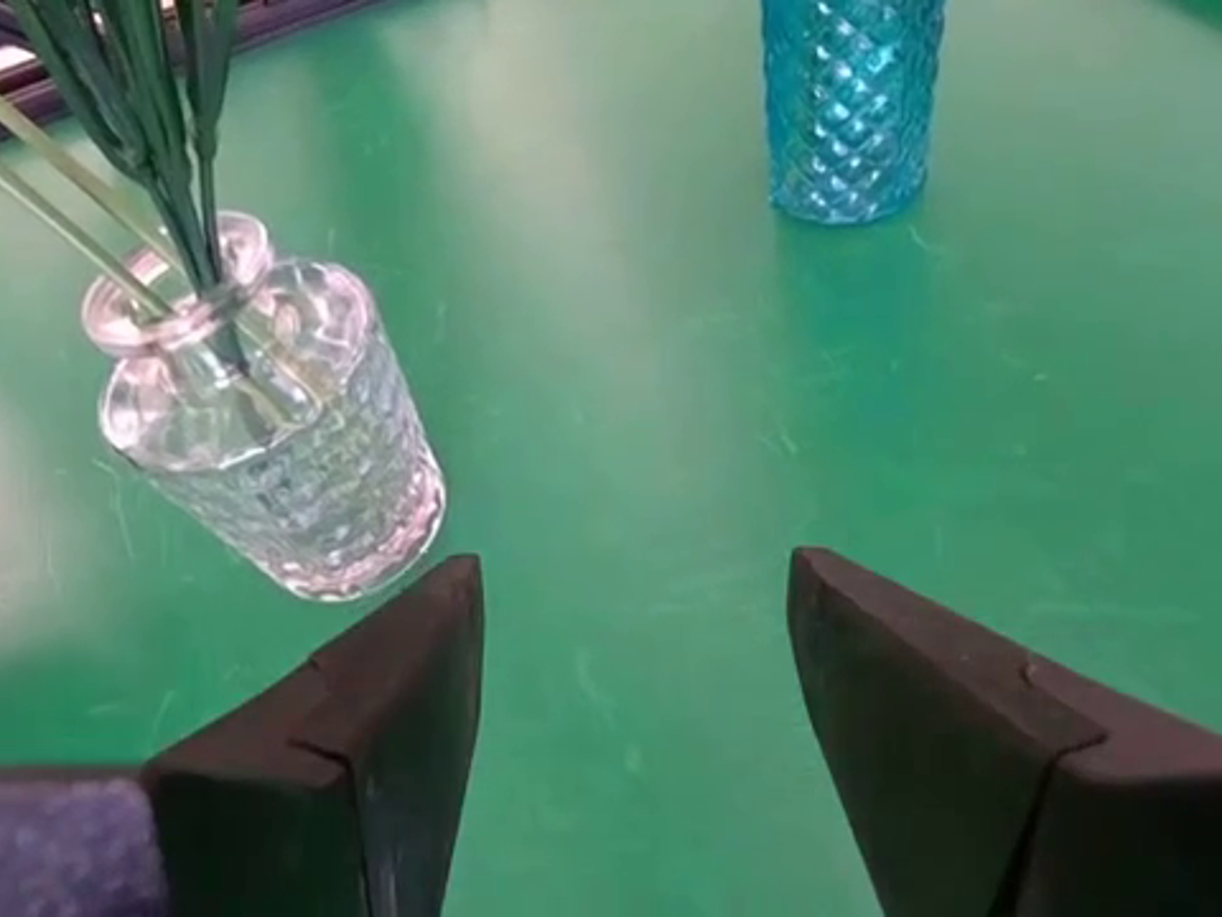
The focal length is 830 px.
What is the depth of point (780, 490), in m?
0.227
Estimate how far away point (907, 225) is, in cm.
27.7
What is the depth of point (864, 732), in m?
0.084
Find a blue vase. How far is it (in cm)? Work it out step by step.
Pixel: (849, 49)
Edges: (767, 112), (930, 112)
Apparent span = 930 - 767 = 163 px
Physical span ≈ 4.9 cm
Distance from the camera = focal length × physical span / apparent span = 830 × 4.9 / 163 = 25.0 cm
